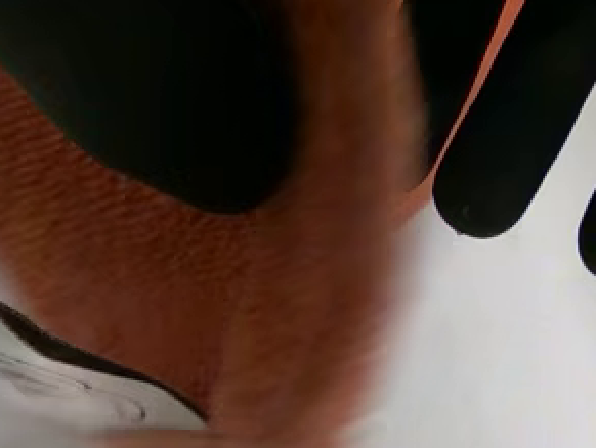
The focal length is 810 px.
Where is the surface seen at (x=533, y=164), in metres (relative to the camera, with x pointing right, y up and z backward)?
(0.038, 0.010, -0.129)

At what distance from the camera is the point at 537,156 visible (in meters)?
0.128

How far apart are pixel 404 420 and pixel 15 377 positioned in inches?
4.08

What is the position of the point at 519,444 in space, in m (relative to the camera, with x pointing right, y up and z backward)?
(0.069, -0.069, -0.243)

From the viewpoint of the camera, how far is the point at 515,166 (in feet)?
0.418

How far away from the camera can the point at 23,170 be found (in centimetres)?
16.5

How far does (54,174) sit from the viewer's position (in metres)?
0.165

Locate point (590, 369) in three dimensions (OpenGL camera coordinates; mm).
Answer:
(101, -50, -267)

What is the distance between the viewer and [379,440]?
0.703ft

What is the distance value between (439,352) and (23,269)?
0.117 metres

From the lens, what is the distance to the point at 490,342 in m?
0.243

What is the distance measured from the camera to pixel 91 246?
0.165 m

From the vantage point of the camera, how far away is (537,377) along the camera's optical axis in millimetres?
252

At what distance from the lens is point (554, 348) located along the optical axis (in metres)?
0.258

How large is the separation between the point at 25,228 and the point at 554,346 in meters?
0.170
